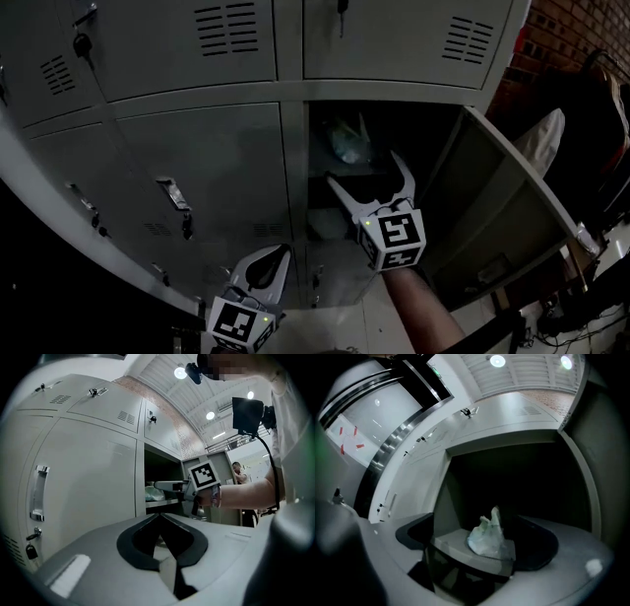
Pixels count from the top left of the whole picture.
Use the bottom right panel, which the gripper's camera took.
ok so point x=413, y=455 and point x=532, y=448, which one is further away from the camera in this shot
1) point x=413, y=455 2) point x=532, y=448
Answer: 1) point x=413, y=455
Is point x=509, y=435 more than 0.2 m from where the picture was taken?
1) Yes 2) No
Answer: 2) No
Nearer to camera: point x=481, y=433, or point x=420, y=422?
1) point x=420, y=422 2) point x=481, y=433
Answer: 2) point x=481, y=433
